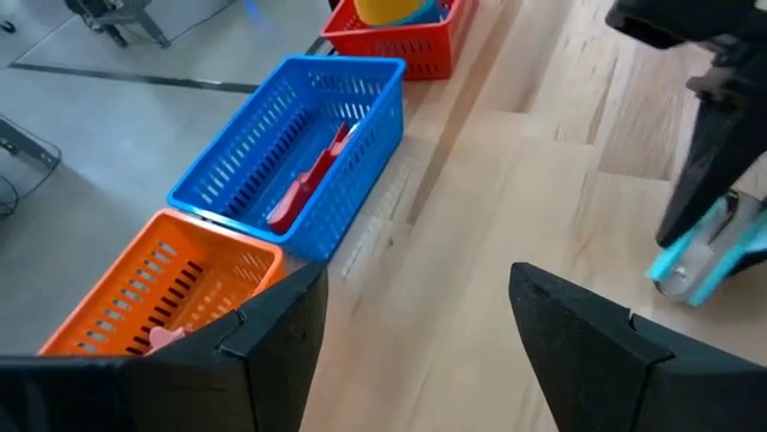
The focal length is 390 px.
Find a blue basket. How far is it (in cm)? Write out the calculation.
Pixel: (320, 91)
Opposite edges: (243, 107), (373, 184)
Span in pixels = √((373 − 243)² + (184 − 107)²) = 151 px
Actual span ≈ 11.5 cm
Distance from the camera = focal length × actual span ÷ span in pixels = 390 × 11.5 ÷ 151 = 29.7 cm
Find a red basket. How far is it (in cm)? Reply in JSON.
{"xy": [427, 43], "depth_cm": 30.0}
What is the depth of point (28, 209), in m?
2.144
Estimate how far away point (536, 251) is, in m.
0.221
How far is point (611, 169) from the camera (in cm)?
23.5
